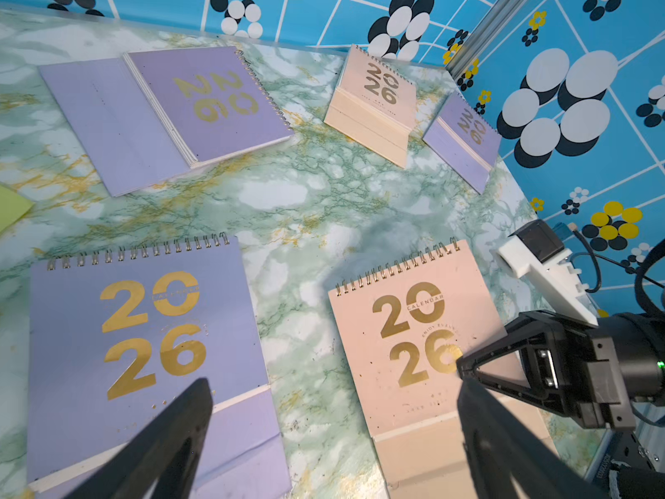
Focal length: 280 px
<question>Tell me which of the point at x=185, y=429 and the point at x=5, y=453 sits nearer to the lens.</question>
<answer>The point at x=185, y=429, I think.</answer>
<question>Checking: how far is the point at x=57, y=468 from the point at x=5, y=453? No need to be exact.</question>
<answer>Around 0.03 meters.</answer>
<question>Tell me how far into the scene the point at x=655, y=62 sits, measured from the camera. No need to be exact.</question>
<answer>Roughly 0.48 meters.</answer>
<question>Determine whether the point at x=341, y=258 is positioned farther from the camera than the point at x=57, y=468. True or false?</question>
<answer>True</answer>
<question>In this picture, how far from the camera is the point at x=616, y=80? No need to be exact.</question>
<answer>About 0.52 meters from the camera.</answer>
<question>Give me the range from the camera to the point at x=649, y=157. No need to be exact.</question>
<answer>Estimated at 0.51 meters.</answer>
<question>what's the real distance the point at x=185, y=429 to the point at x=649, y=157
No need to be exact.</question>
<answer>About 0.79 meters apart.</answer>
